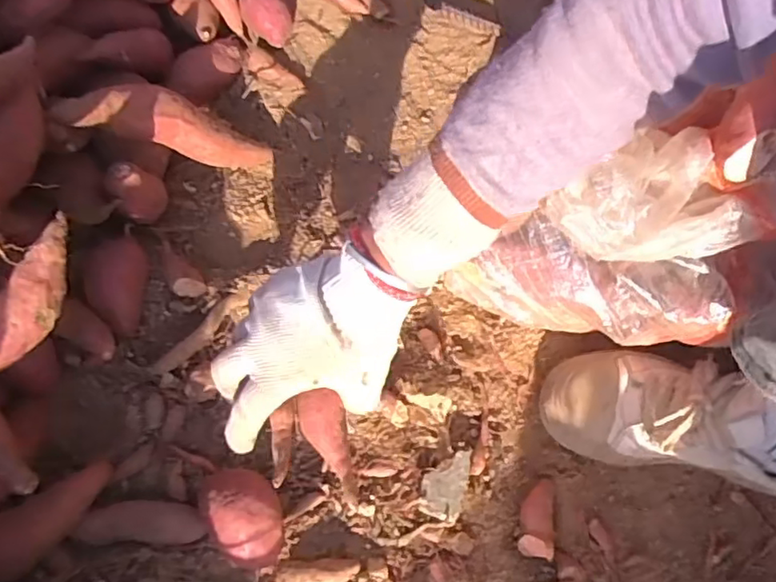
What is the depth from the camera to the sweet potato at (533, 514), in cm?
49.8
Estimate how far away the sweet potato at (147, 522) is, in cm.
46.0
